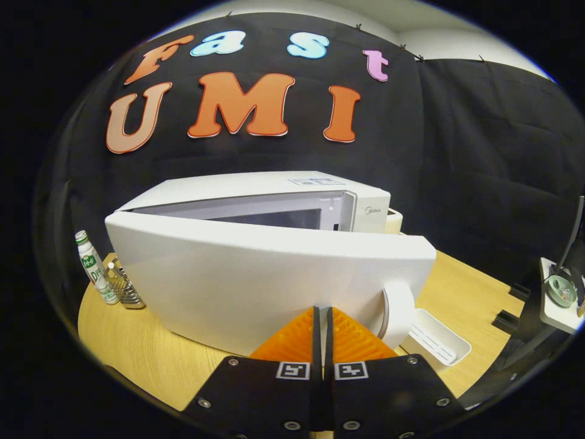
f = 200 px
Tell me the distance between the camera and the microwave door seen at (267, 286). Answer in centimetres. Answer: 13.9
Between the surface at (469, 325) and the surface at (490, 249), what's closest to the camera? Answer: surface at (469, 325)
How far into the scene is the surface at (465, 156), counting from the camera in centimetres? Answer: 66.0
What is the distance between the camera and the surface at (357, 125) in centimetres? Answer: 71.6
The surface at (428, 146) and the surface at (463, 277): which of them is farther from the lens? Answer: surface at (428, 146)
So how far away from us is the surface at (360, 177) in this picture in centimetres? Answer: 80.5
